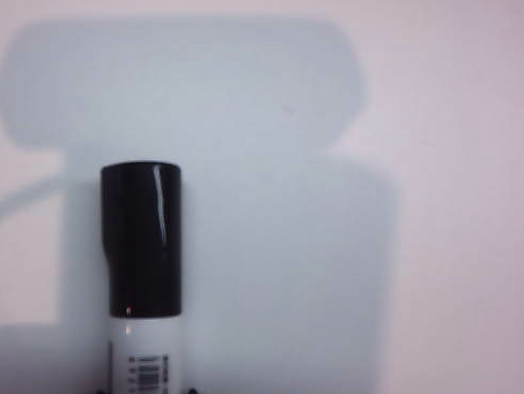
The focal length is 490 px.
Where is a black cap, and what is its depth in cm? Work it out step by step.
Pixel: (140, 191)
Endpoints: (141, 162), (141, 317)
Apparent size = 317 - 162 = 155 px
Real size ~ 3.0 cm
Distance = focal length * real size / apparent size = 490 * 3.0 / 155 = 9.5 cm
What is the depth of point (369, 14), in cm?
11.3
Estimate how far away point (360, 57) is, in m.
0.113
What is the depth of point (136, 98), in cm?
11.4
